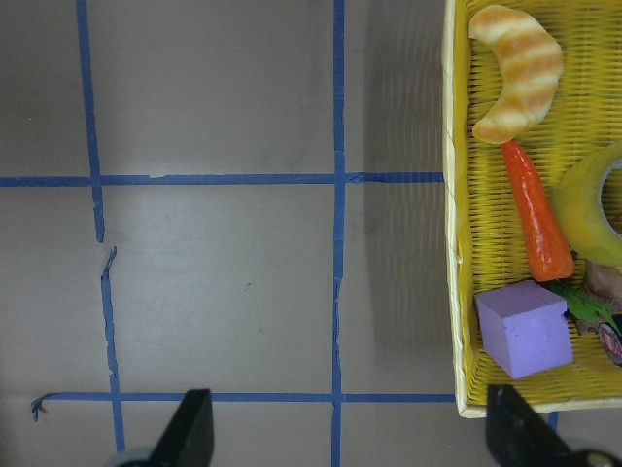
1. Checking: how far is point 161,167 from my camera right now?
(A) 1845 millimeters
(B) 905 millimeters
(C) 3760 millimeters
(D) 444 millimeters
(D)
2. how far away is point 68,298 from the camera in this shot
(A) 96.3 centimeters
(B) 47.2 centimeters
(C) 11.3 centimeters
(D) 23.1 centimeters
(B)
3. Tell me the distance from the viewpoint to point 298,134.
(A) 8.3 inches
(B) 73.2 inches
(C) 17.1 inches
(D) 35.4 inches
(C)
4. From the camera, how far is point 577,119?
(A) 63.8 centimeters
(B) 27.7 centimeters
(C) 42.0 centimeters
(C)
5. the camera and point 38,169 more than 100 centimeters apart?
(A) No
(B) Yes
(A)
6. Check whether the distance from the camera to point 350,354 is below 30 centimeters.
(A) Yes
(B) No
(B)
